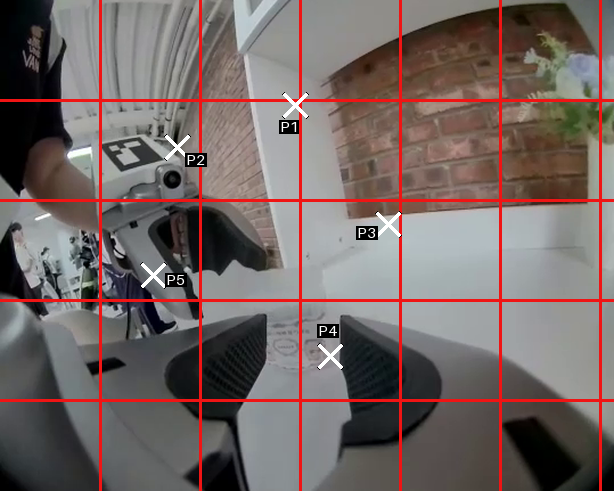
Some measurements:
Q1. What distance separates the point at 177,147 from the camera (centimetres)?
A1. Approximately 253.0 centimetres.

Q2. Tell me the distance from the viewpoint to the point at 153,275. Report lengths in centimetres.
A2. Approximately 8.7 centimetres.

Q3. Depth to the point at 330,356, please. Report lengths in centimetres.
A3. Approximately 14.4 centimetres.

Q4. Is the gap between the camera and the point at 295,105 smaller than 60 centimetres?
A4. Yep.

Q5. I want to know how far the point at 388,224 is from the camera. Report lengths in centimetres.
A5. Approximately 40.5 centimetres.

